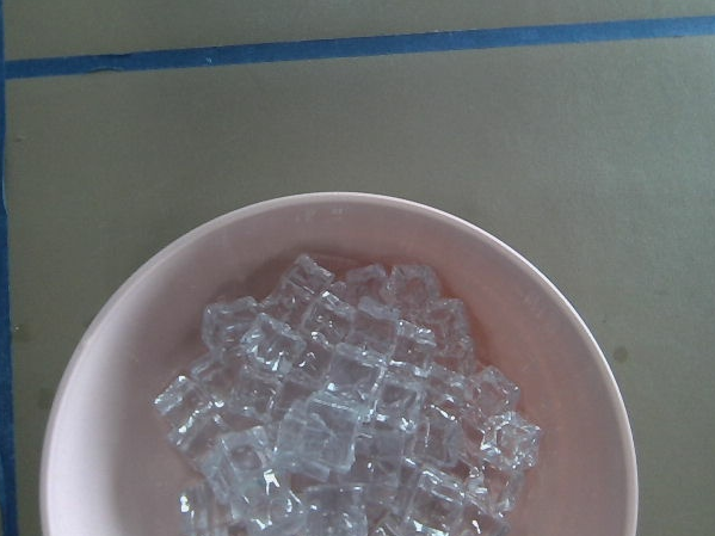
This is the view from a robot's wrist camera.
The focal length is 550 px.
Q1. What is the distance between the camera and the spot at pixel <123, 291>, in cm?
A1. 19.2 cm

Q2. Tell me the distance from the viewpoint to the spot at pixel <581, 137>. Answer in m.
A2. 0.294 m

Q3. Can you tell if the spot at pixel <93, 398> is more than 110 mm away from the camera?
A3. Yes

